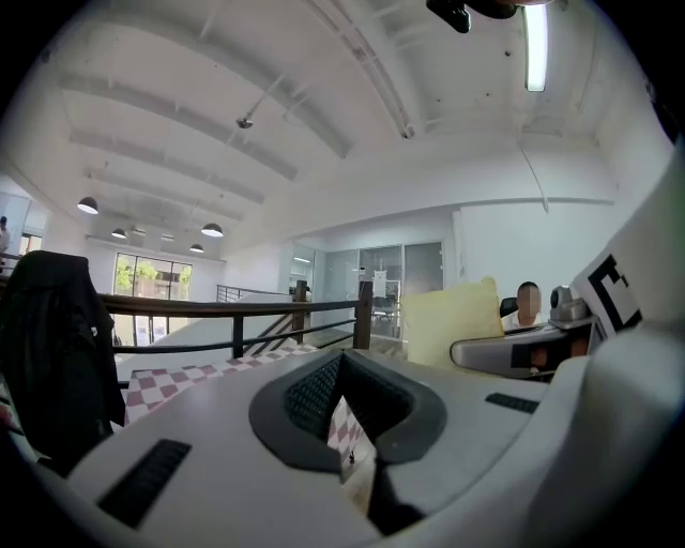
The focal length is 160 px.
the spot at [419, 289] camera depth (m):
3.65
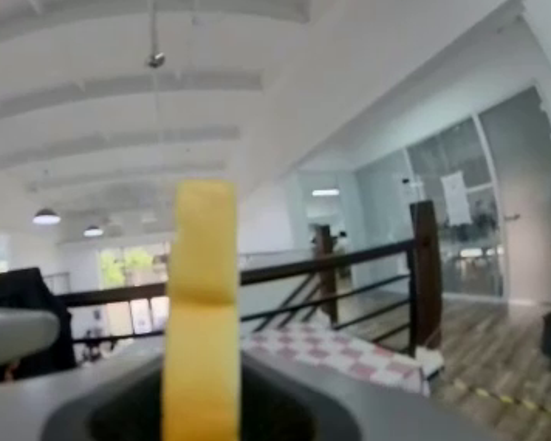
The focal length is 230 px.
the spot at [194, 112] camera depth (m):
4.19
